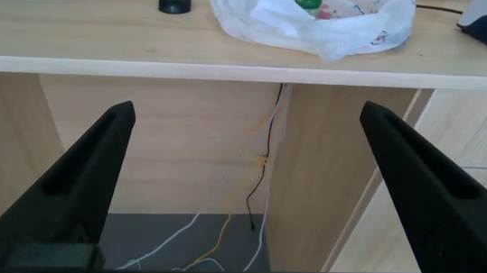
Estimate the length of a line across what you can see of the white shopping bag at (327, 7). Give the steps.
True span ~ 27.7 cm
Endpoints: (212, 7), (415, 7)
Span in the image = 415 - 212 = 203 px
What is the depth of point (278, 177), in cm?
94.8
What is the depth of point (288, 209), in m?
0.860
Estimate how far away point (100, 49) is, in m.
0.342
